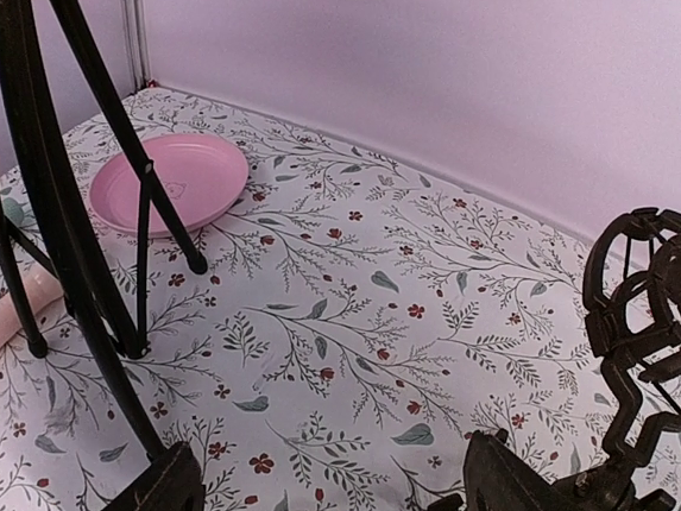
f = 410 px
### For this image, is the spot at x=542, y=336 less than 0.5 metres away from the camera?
Yep

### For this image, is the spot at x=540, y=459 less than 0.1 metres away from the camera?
Nope

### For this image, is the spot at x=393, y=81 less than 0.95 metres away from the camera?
Yep

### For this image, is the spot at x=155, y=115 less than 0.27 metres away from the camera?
Nope

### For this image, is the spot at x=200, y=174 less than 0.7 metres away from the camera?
Yep

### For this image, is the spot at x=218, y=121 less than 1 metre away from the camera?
Yep

